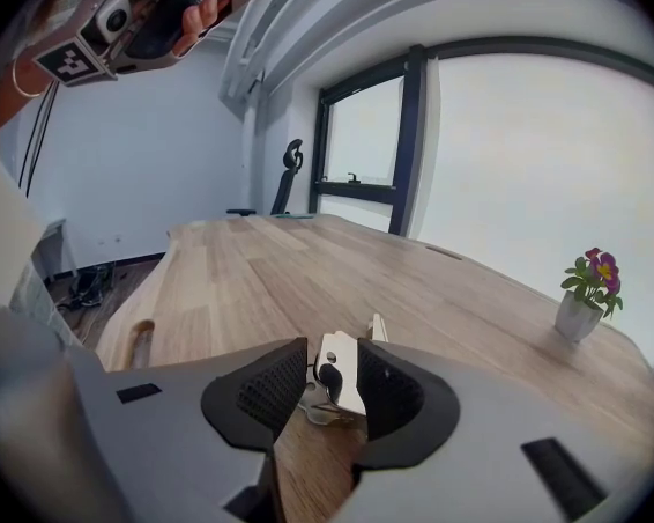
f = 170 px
**Is pixel (429, 287) set back farther from the camera than pixel (260, 161)? Answer yes or no.**
No.

**How far is pixel (260, 161) from pixel (468, 139) (centimeters)?**
About 190 cm.

**Does the camera see pixel (190, 123) from a shorter distance than pixel (468, 139)? Answer yes or no.**
No.

**Guess how far pixel (313, 194) is from the lens. Use centimeters.**
About 153 cm.

**Could you tell me how far apart pixel (200, 141) and pixel (313, 194) really are (centimeters)?**
About 147 cm.

